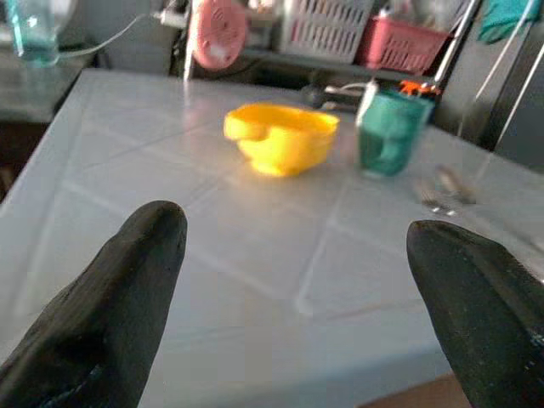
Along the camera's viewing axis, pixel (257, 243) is 25.4 cm out.
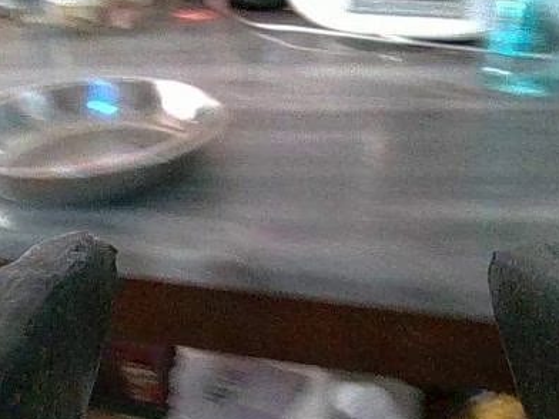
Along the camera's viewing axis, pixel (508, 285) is 9.6 cm out.
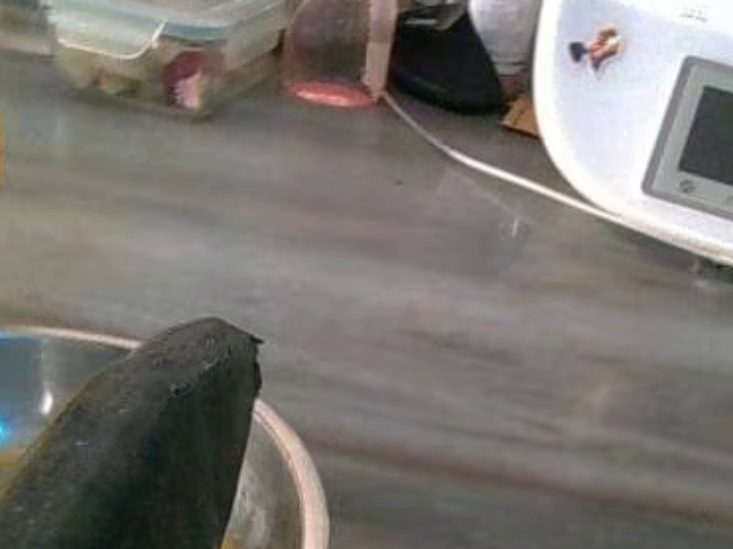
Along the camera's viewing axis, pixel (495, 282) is 35.7 cm out.
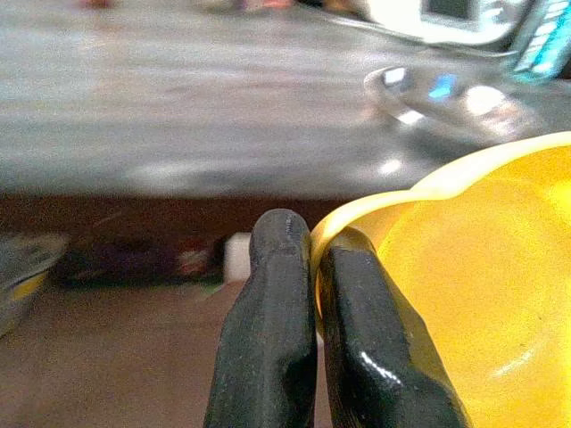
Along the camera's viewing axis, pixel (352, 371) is 5.8 cm out.
